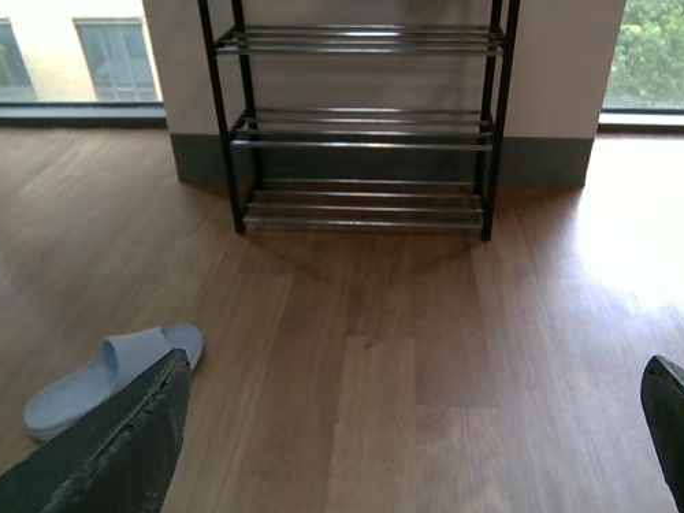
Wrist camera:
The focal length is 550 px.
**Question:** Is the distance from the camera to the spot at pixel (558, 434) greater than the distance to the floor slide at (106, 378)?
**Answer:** No.

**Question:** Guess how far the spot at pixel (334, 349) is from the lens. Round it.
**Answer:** 33 inches.

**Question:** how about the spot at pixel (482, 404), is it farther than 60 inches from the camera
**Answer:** No.

